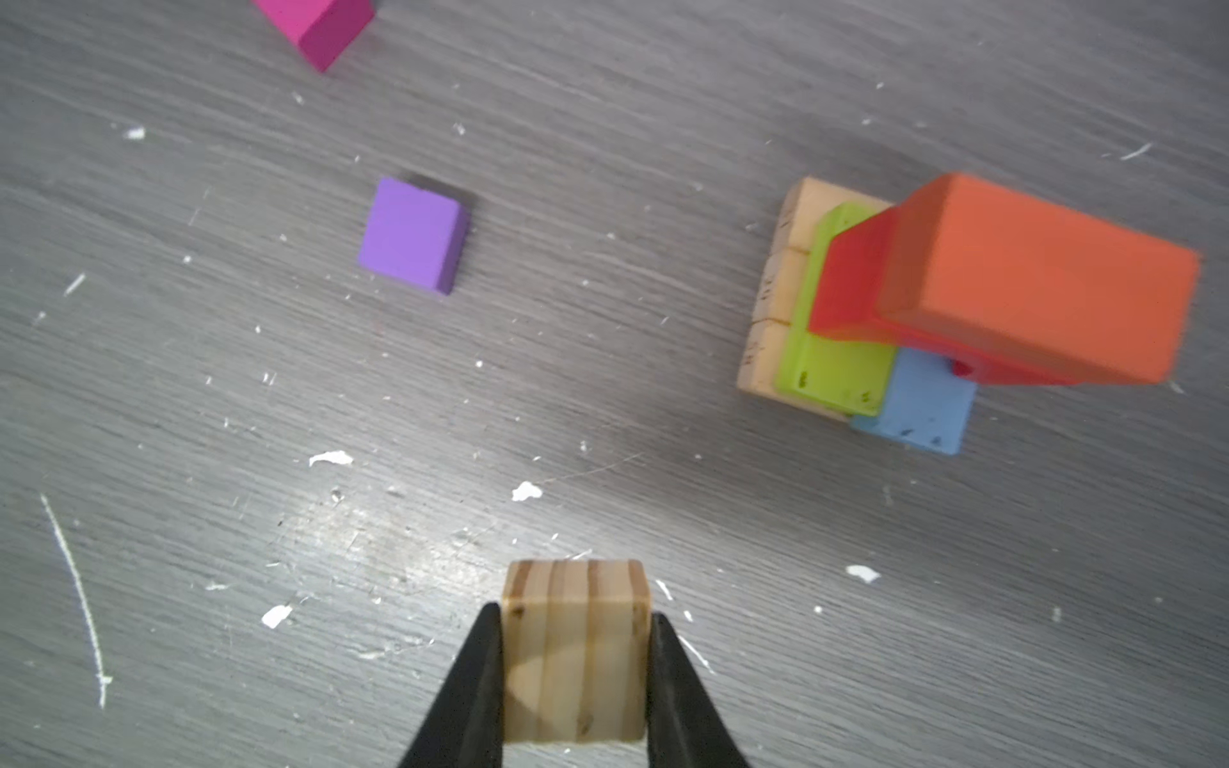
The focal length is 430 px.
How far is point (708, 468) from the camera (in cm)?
16.5
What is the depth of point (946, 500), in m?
0.166
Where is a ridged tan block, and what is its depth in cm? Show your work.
Location: (578, 606)
Opposite edges: (504, 651), (648, 650)
Apparent span = √((648 - 504)² + (651 - 650)²) = 144 px
True span ≈ 2.7 cm
Depth = focal length × true span / apparent span = 430 × 2.7 / 144 = 8.1 cm
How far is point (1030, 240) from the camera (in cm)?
9.0
